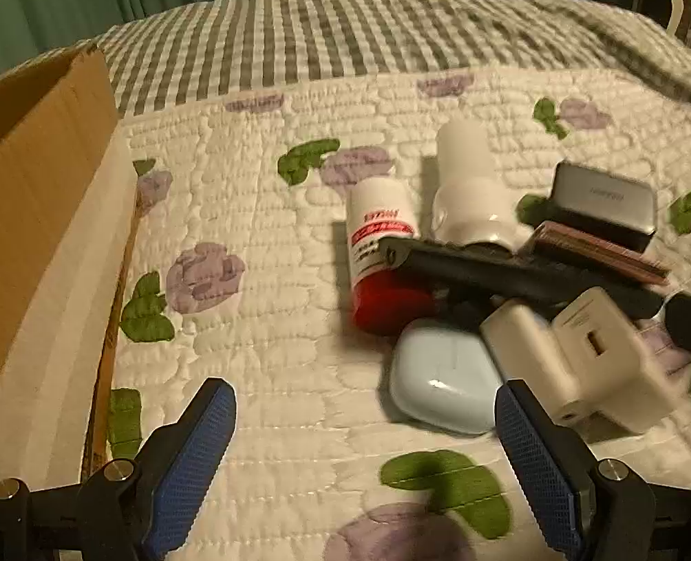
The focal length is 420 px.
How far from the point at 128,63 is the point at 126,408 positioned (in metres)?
0.337

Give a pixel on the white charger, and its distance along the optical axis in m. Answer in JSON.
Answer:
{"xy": [586, 361], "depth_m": 0.141}

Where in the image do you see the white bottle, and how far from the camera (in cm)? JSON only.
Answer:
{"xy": [473, 190], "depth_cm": 19.8}

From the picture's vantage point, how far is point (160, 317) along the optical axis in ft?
0.646

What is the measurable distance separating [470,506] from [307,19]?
16.27 inches

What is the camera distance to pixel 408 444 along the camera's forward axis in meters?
0.146

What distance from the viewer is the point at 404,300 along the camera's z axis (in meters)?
0.173

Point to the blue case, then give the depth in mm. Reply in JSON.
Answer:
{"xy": [441, 375], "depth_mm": 153}

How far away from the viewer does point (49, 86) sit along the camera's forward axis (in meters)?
0.182

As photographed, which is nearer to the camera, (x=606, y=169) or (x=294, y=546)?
(x=294, y=546)

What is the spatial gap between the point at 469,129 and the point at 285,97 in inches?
5.40

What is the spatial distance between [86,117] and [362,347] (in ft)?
0.529

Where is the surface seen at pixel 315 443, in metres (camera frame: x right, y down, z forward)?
(-0.011, 0.059, 0.147)

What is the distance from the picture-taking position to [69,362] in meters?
0.122

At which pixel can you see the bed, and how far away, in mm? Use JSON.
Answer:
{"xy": [256, 287], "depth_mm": 202}

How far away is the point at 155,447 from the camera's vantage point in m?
0.081

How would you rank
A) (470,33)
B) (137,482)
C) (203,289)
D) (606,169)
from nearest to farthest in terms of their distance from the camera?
1. (137,482)
2. (203,289)
3. (606,169)
4. (470,33)

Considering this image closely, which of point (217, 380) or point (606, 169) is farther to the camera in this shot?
point (606, 169)

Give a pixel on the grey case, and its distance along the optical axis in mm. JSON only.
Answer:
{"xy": [605, 203], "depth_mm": 201}

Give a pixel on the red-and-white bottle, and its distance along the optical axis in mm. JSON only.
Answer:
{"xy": [380, 210], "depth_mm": 200}

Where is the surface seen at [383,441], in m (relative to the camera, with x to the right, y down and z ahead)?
(0.013, 0.059, 0.148)

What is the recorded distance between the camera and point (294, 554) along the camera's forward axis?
0.370ft

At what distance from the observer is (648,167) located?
0.239 metres
